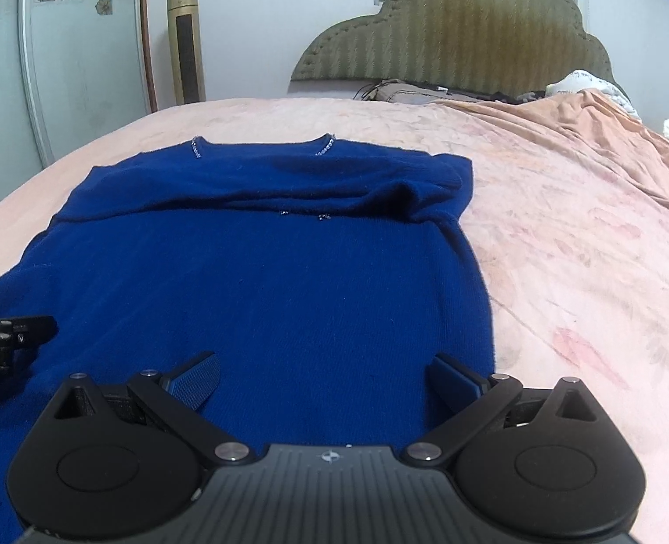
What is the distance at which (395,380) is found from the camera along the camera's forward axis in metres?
0.137

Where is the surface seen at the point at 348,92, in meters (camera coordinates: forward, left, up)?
(1.379, -0.070, 0.851)

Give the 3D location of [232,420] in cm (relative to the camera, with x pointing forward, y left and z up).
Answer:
(11.3, 4.0, -5.7)

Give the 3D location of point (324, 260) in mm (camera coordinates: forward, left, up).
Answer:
(206, 6, 8)

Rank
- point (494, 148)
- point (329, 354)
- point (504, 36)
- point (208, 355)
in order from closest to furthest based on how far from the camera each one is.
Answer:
point (208, 355) → point (329, 354) → point (494, 148) → point (504, 36)

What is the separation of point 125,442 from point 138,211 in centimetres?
26.8

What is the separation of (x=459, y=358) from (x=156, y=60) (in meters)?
1.821

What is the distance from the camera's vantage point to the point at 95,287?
0.180m

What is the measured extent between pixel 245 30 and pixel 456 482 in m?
1.673

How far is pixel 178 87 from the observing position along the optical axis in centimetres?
111.0

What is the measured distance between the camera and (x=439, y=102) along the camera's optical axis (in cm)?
68.6

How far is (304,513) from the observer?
0.132 ft

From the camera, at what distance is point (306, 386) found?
5.29 inches

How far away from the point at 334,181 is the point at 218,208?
103 mm

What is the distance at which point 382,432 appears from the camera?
116 millimetres

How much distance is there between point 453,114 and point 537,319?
0.600m

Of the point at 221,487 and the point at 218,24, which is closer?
the point at 221,487

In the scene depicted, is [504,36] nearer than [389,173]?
No

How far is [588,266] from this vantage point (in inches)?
8.13

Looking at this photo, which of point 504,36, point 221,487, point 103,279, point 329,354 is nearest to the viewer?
point 221,487

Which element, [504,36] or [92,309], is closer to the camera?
[92,309]

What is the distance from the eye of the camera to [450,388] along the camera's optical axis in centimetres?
10.9

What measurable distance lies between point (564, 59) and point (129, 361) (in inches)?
80.00
